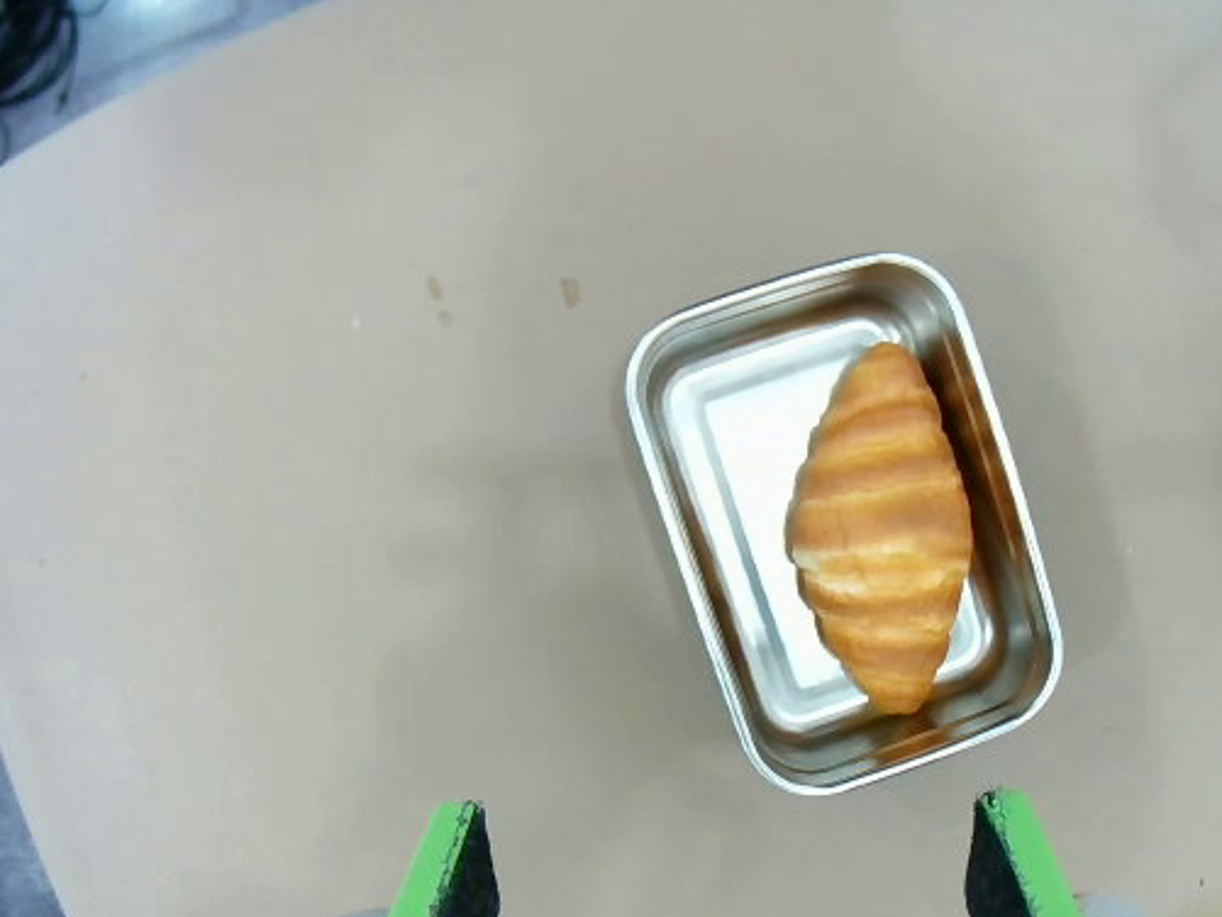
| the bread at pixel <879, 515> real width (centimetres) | 6.8 |
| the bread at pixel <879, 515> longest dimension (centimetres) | 12.3 |
